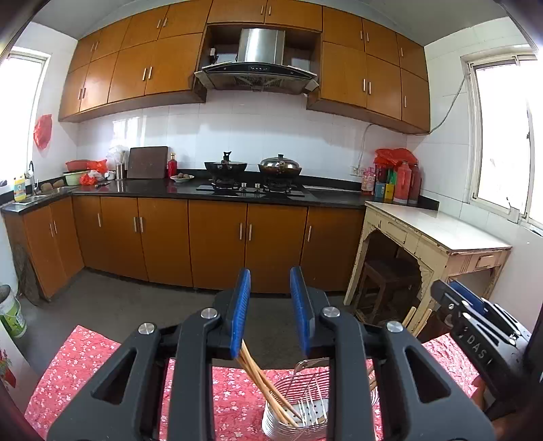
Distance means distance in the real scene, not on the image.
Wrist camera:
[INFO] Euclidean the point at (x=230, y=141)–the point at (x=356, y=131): 1.14 m
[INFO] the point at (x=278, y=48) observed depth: 1.18 m
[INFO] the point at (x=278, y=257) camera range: 1.37 m
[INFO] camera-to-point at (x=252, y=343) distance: 1.04 m
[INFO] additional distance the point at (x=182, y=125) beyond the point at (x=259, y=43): 0.43 m
